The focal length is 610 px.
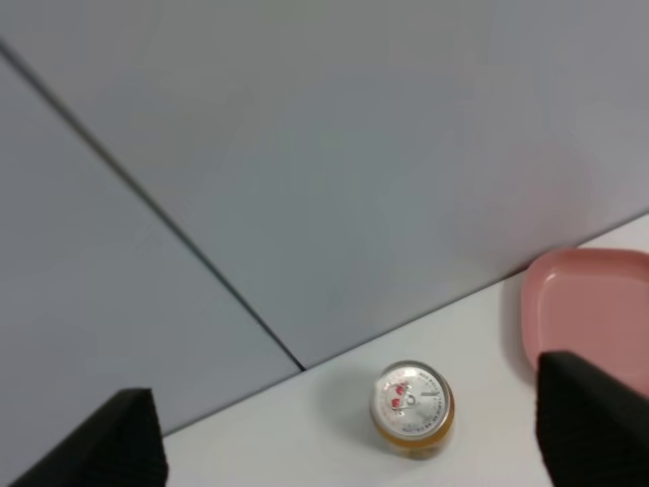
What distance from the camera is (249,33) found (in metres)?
0.275

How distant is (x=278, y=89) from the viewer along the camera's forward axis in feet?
0.998

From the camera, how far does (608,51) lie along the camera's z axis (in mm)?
374

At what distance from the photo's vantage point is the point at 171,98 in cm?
28.6

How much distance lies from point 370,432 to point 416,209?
198 mm

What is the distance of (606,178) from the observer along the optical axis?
0.489 meters

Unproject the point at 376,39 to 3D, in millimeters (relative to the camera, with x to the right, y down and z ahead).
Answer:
(26, -98, 303)

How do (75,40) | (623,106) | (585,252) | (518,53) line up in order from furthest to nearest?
(585,252), (623,106), (518,53), (75,40)

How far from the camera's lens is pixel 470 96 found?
0.360 metres

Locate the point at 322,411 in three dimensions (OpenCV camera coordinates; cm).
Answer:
(-0.1, 14.5, 52.5)

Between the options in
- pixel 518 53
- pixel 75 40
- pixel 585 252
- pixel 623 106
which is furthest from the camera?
pixel 585 252

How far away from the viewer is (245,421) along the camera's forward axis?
20.93 inches

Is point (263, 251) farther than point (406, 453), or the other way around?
point (406, 453)

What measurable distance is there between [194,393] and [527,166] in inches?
12.48

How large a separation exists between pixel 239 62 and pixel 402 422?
26.9cm

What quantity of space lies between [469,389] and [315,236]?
20.5cm

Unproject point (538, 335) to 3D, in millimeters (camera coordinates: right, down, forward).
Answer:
(186, 82, 536)

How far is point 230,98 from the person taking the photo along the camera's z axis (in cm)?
29.8

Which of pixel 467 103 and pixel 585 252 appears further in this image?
pixel 585 252

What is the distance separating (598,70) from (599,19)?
0.042 meters

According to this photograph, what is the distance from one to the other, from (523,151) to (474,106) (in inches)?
2.91

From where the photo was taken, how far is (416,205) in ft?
1.390

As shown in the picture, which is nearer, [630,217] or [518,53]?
[518,53]
